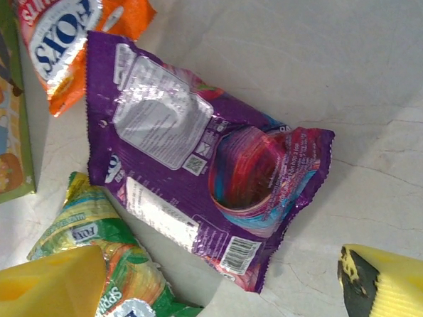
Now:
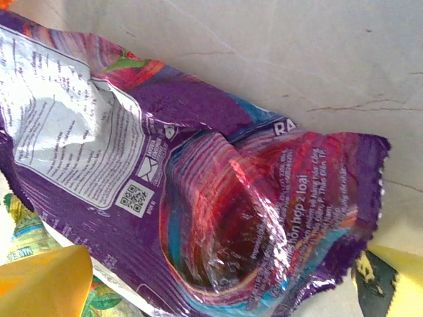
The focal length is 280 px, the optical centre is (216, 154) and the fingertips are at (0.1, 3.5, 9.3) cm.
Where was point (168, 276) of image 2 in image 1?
[214, 208]
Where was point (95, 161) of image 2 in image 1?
[170, 142]
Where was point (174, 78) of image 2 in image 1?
[231, 98]
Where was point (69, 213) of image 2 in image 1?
[149, 172]
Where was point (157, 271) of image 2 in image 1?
[206, 206]
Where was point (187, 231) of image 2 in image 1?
[229, 179]
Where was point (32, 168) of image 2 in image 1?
[130, 142]
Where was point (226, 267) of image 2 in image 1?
[253, 194]
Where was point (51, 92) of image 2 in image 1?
[159, 97]
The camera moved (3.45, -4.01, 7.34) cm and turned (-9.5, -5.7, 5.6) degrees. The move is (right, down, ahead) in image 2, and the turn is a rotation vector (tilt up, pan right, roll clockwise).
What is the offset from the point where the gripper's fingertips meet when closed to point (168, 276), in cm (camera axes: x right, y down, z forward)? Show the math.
Match in image 1: (214, 208)
Lens distortion: small
Corrected for the turn = (214, 208) rotated by (9.5, 5.7, -5.6) degrees = (245, 160)
Shift in y = 160 − 276 = -116 px
Pixels from centre = 160 − 154 = 6 px
Depth = (focal length × move down − pixels from centre × move ahead) ÷ shift = (280 × (-4.01) − 6 × 7.34) ÷ (-116) = (-1122.8 − 44.04) ÷ (-116) = -1166.84 ÷ (-116) = 10.1 cm
Right of the camera = (x − centre x) × depth ÷ focal length = (168 − 216) × 10.1 ÷ 280 = -1.7 cm
Down from the camera = (y − centre y) × depth ÷ focal length = (276 − 154) × 10.1 ÷ 280 = 4.4 cm
Offset = (right, down, depth) − fingertips = (-1.7, 4.4, 10.1) − (0.1, 3.5, 9.3) = (-1.8, 0.9, 0.8) cm
If I closed now, would that point be between the fingertips? maybe
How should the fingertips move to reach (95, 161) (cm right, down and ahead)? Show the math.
Match in image 1: (170, 142)
Lens distortion: small
Corrected for the turn = (170, 142) rotated by (9.5, 5.7, -5.6) degrees = (194, 98)
Shift in x = 194 − 95 = 99 px
Pixels from centre = 194 − 216 = -22 px
Depth = (focal length × move right − pixels from centre × move ahead) ÷ shift = (280 × 3.45 − (-22) × 7.34) ÷ 99 = (966 − (-161.48)) ÷ 99 = 1127.48 ÷ 99 = 11.4 cm
Right of the camera = (x − centre x) × depth ÷ focal length = (95 − 216) × 11.4 ÷ 280 = -4.9 cm
Down from the camera = (y − centre y) × depth ÷ focal length = (161 − 154) × 11.4 ÷ 280 = 0.3 cm
Offset = (right, down, depth) − fingertips = (-4.9, 0.3, 11.4) − (0.1, 3.5, 9.3) = (-5.0, -3.2, 2.1) cm
If I closed now, would that point be between the fingertips? no
